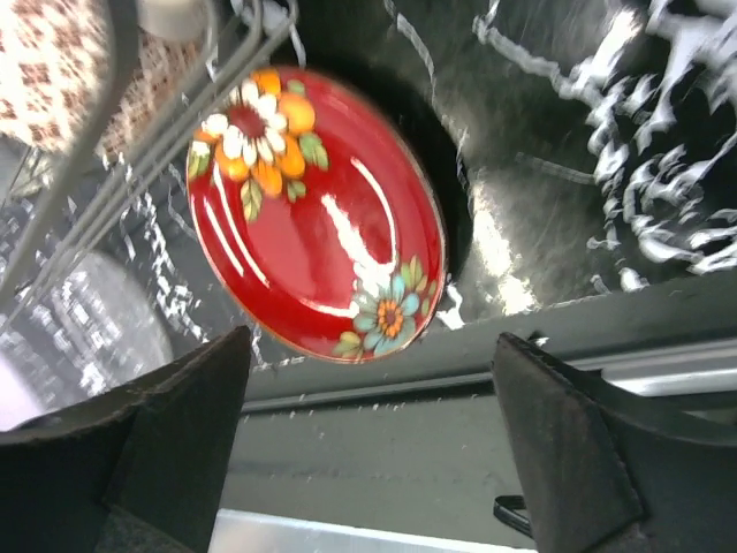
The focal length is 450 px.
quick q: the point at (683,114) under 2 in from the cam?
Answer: No.
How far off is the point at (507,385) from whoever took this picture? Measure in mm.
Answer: Around 133 mm.
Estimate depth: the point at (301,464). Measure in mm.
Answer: Around 374 mm.
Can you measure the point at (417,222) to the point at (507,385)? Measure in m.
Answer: Around 0.091 m.
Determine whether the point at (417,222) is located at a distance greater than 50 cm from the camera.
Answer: No.
